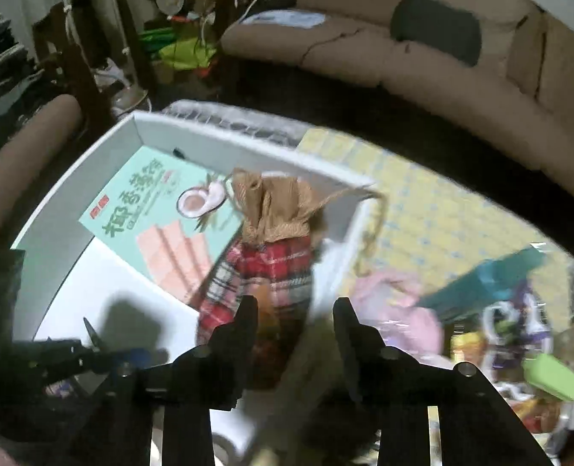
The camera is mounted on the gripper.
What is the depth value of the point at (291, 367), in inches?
That's 5.2 inches.
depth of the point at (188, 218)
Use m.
About 0.246 meters.
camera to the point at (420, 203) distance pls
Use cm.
It's about 31.5 centimeters away.
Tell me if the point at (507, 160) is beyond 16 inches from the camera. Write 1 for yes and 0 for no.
1
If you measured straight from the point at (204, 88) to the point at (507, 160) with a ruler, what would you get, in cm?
The distance is about 130.7 centimeters.
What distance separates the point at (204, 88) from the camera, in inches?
It's 43.1 inches away.
